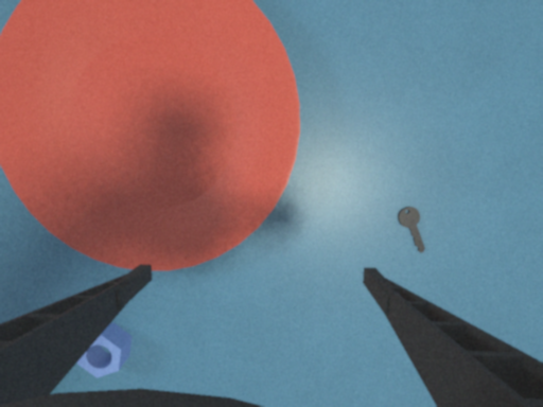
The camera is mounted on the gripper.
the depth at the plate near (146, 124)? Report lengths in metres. I'd estimate 0.239 m.
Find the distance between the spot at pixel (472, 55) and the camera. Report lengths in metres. Roughly 0.233 m from the viewpoint.
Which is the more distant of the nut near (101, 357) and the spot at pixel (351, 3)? It would be the nut near (101, 357).
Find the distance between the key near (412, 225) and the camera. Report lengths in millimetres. I'd estimate 251 mm.
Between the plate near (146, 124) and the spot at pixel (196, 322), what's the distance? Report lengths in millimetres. Just about 193 mm.
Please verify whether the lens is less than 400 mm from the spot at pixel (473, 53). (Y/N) Y
